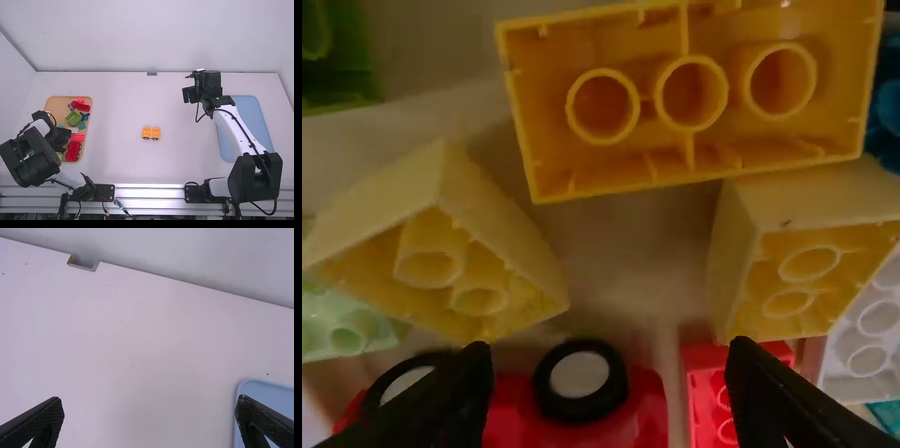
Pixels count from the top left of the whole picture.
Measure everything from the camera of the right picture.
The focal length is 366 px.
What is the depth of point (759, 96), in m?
0.080
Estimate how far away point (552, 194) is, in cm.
7.8
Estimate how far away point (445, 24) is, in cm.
8.4
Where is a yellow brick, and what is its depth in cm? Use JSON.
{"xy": [687, 158], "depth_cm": 8.0}
